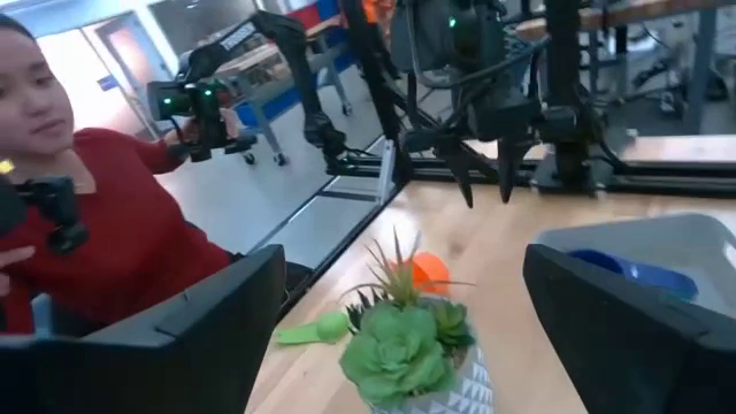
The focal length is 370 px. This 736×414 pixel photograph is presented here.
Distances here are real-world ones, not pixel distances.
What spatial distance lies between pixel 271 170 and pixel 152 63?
144.5 cm

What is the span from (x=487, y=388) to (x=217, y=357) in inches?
15.10

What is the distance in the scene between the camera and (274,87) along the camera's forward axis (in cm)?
357.0

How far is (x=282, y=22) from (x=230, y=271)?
924 millimetres

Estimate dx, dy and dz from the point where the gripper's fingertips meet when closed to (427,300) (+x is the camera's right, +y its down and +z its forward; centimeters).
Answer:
(5.3, 7.8, 27.5)

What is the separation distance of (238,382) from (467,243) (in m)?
0.613

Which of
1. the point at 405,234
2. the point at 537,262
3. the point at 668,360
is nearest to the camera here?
the point at 668,360

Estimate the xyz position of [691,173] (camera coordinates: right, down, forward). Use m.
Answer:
(0.523, -0.054, 0.590)

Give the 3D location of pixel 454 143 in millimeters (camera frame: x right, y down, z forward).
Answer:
(92, -66, 383)

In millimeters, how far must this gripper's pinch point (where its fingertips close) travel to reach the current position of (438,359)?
247

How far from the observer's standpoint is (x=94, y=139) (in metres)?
0.677

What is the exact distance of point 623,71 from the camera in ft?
8.534

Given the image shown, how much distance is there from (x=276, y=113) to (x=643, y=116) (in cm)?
297.1

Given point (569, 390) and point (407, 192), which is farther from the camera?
point (407, 192)

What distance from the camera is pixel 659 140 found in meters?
0.710

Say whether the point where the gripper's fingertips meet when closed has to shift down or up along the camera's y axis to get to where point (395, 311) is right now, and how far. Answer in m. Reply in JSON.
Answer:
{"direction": "down", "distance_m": 0.082}

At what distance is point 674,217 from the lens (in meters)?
0.446

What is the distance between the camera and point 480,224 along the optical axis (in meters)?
0.689

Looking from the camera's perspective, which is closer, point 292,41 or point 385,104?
point 385,104

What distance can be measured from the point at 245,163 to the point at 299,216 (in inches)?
58.27

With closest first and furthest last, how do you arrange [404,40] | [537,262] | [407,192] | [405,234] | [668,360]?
[668,360] → [537,262] → [404,40] → [405,234] → [407,192]

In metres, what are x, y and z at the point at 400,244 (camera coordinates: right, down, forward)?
(0.068, 0.072, 0.722)

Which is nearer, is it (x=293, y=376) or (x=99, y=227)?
(x=293, y=376)

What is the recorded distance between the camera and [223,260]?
2.763 ft

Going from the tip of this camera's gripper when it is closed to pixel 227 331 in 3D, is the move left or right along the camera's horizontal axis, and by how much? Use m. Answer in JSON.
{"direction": "left", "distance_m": 0.039}

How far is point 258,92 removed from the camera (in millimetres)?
3466

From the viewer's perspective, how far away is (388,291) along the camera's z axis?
0.379m
